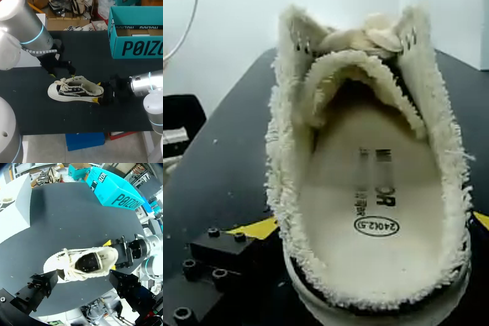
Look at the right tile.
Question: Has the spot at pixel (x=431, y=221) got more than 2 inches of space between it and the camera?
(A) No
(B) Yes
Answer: B

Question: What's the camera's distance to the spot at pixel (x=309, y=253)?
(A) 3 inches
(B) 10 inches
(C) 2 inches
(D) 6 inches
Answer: A

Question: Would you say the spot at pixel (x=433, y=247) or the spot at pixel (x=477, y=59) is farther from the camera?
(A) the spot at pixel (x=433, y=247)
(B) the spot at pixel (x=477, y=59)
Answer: B

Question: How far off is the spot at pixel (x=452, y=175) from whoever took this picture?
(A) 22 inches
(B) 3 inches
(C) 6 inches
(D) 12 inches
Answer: B

